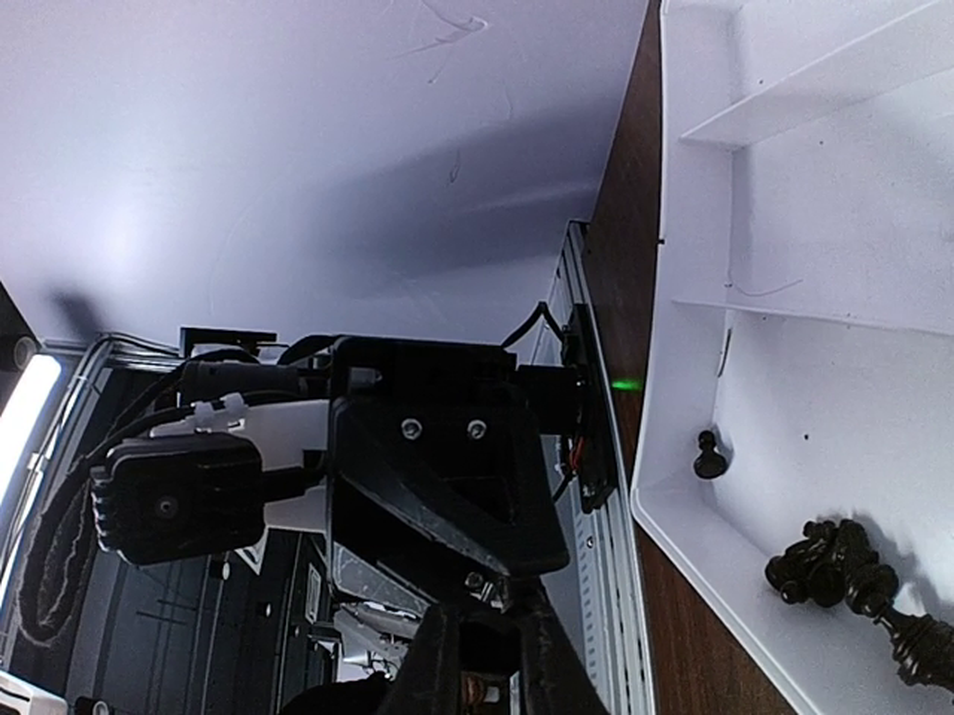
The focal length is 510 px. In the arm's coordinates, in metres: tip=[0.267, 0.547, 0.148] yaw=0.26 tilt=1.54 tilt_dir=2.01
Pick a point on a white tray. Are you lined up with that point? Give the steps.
White tray: pixel (807, 234)
Spot straight below the gripper: (494, 624)
Error right in the picture ~ 0.058 m
Error up in the picture ~ 0.118 m
Picture right, in the arm's axes = (cos(yaw), sin(yaw)) = (cos(0.26), sin(0.26)) = (0.966, 0.257)
Picture up, in the arm's axes = (-sin(yaw), cos(yaw)) = (-0.257, 0.966)
Move = error right * picture right + error up * picture up = 0.058 * (0.966, 0.257) + 0.118 * (-0.257, 0.966) = (0.026, 0.129) m
Goal = tip + move = (0.267, 0.547) + (0.026, 0.129) = (0.293, 0.676) m
Length of the move = sqrt(0.026**2 + 0.129**2) = 0.132 m
Lined up (within 0.02 m)? 0.132 >= 0.02, so no
